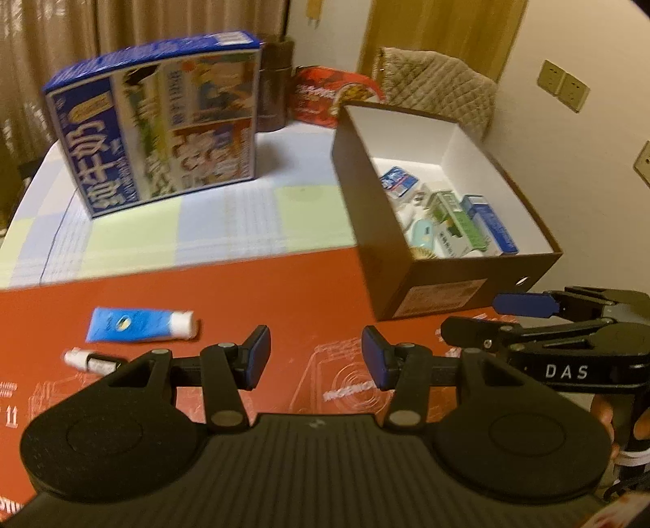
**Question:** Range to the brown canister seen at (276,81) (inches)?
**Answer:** Around 19.6 inches

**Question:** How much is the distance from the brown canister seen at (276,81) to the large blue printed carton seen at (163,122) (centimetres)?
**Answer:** Around 26.7 centimetres

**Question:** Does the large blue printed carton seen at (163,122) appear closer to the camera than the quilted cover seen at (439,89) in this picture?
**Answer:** Yes

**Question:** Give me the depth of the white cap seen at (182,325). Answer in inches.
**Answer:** Around 11.0 inches

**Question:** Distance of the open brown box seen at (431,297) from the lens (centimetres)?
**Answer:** Around 31.3 centimetres

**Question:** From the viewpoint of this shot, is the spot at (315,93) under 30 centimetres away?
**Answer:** No

